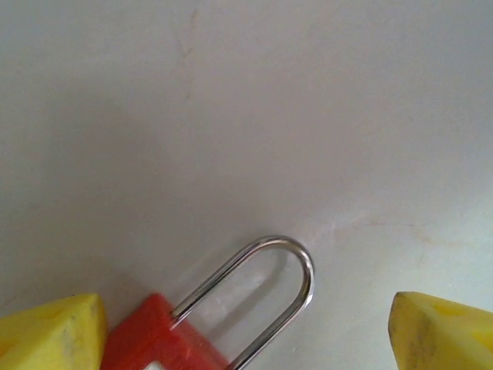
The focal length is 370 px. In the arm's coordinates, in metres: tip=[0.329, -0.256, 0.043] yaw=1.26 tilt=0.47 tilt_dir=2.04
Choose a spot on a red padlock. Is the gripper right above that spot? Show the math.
Red padlock: at (150, 360)
Going straight down, the gripper lands at: (220, 277)
Offset right in the image ≈ -0.025 m
Offset up in the image ≈ -0.011 m
Image right, in the arm's axes = (cos(yaw), sin(yaw)) = (cos(1.26), sin(1.26)) = (0.306, 0.952)
Image up, in the arm's axes = (-sin(yaw), cos(yaw)) = (-0.952, 0.306)
Move = offset right × image right + offset up × image up = -0.025 × (0.306, 0.952) + (-0.011) × (-0.952, 0.306) = (0.003, -0.027) m
Goal = tip + move = (0.329, -0.256) + (0.003, -0.027) = (0.332, -0.283) m
Length of the move = √(0.003² + (-0.027)²) = 0.027 m
Lined up (within 0.02 m)? 0.027 ≥ 0.02, so no
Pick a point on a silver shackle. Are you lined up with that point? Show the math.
Silver shackle: at (264, 285)
Going straight down, the gripper lands at: (220, 277)
Offset right in the image ≈ 0.014 m
Offset up in the image ≈ -0.005 m
Image right, in the arm's axes = (cos(yaw), sin(yaw)) = (cos(1.26), sin(1.26)) = (0.306, 0.952)
Image up, in the arm's axes = (-sin(yaw), cos(yaw)) = (-0.952, 0.306)
Move = offset right × image right + offset up × image up = 0.014 × (0.306, 0.952) + (-0.005) × (-0.952, 0.306) = (0.009, 0.012) m
Goal = tip + move = (0.329, -0.256) + (0.009, 0.012) = (0.338, -0.244) m
Length of the move = √(0.009² + 0.012²) = 0.015 m
Lined up (within 0.02 m)? 0.015 < 0.02, so yes
